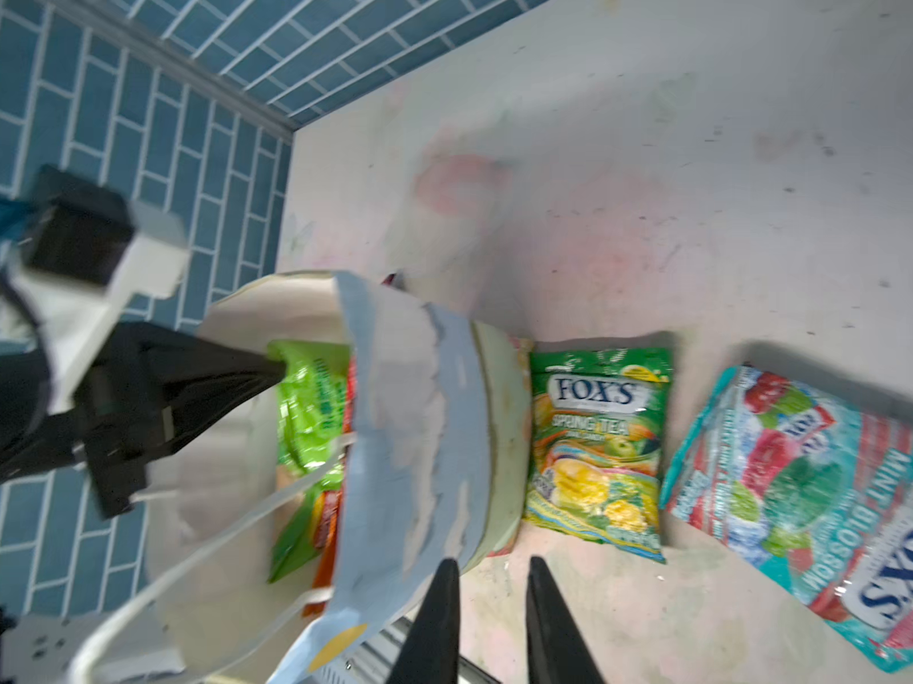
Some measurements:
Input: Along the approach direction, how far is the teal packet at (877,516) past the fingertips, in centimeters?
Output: 10.2
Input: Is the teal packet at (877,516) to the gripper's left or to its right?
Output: right
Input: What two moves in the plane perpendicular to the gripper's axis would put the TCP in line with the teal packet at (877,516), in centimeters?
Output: right 23.7; down 9.5
